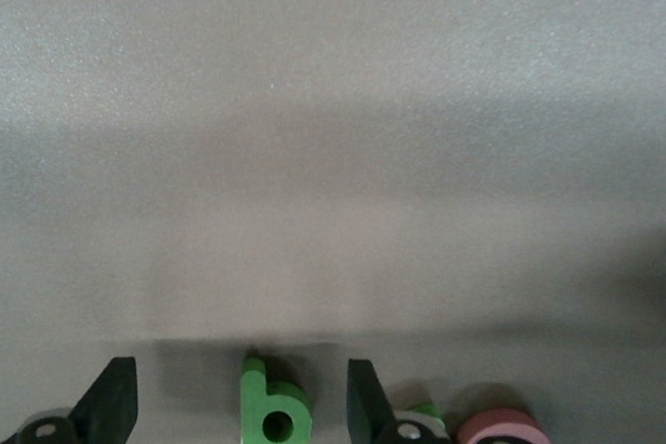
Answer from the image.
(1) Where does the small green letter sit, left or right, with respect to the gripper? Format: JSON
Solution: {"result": "right"}
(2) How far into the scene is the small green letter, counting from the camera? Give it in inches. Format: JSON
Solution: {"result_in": 6.3}
